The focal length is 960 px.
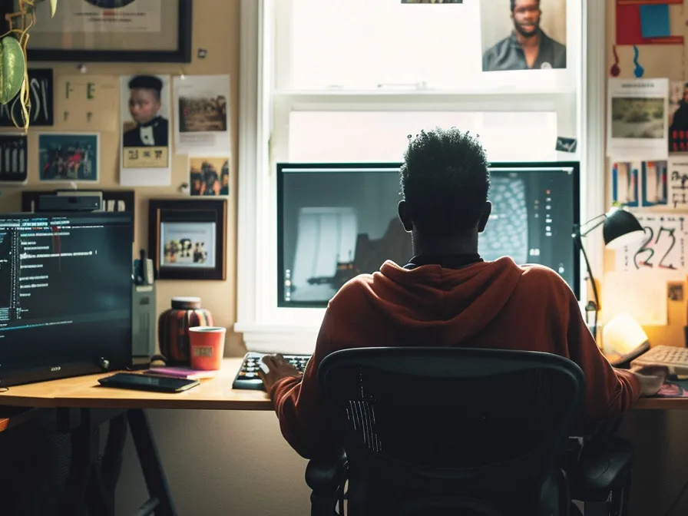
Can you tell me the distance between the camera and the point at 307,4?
2.80 m

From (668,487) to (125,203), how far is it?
5.69ft

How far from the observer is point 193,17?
2.76 meters

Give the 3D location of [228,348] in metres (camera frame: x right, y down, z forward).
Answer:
(-0.32, 0.26, 2.77)

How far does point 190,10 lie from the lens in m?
2.74

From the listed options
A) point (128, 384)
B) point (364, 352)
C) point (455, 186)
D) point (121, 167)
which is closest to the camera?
point (364, 352)

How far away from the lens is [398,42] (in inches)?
109

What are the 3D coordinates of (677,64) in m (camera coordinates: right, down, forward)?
(0.92, -0.53, 2.57)

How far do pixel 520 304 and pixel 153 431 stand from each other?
5.31 ft

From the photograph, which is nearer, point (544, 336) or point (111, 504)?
point (544, 336)

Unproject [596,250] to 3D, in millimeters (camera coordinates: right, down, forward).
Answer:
(699, -20, 2616)

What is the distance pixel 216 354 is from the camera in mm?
2461

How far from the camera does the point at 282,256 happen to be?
8.25ft

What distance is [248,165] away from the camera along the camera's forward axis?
2.75 metres

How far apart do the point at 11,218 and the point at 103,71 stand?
0.64 meters

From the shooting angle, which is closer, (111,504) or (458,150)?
(458,150)

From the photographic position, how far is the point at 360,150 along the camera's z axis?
279cm

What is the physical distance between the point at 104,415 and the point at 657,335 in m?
1.47

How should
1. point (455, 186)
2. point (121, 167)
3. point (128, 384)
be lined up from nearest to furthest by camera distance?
point (455, 186), point (128, 384), point (121, 167)

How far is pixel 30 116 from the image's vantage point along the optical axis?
280 cm

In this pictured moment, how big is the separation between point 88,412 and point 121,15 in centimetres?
113

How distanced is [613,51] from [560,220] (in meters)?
0.54

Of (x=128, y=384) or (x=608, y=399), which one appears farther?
(x=128, y=384)
